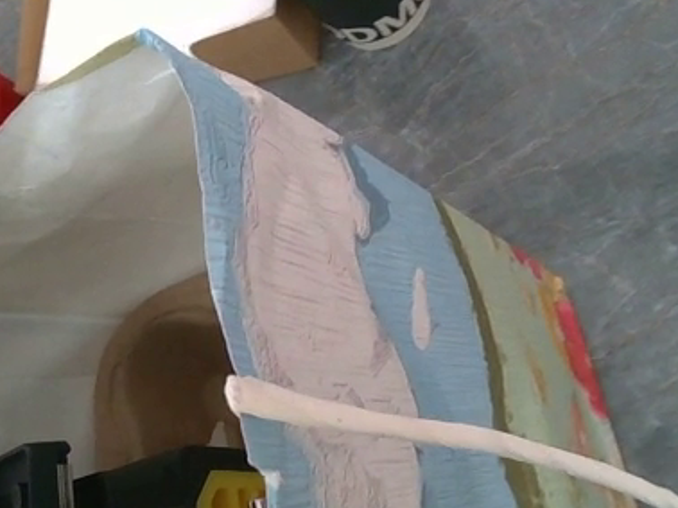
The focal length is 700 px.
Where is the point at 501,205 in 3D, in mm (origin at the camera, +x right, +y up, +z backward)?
(83, 25, -374)

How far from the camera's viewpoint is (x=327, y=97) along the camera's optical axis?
436 mm

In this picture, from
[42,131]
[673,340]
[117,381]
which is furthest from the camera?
[673,340]

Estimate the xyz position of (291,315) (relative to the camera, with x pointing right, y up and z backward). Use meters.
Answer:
(-0.008, -0.011, -0.120)

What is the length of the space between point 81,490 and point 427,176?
275mm

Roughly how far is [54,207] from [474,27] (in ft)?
0.956

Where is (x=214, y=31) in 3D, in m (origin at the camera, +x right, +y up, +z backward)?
(-0.074, 0.130, -0.415)

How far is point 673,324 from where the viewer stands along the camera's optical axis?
0.328 m

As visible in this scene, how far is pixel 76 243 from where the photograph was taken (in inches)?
7.98

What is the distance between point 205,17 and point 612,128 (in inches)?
9.37

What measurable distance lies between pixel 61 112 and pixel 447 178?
26.2cm

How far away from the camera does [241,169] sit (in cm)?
12.3

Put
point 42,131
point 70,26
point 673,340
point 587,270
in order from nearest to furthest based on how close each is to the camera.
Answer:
1. point 42,131
2. point 673,340
3. point 587,270
4. point 70,26

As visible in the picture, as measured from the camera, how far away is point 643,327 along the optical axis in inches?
13.08

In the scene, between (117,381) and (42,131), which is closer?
(42,131)

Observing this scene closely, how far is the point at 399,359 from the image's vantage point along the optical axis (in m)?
0.148

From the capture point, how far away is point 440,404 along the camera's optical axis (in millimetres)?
156

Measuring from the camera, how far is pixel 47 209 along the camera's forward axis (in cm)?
18.6

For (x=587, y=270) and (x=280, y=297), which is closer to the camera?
(x=280, y=297)

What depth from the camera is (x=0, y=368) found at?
21.4 cm

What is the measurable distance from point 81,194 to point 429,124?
10.05 inches

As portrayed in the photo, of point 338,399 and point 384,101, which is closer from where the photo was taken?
point 338,399

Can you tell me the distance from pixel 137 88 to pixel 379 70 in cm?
29.0
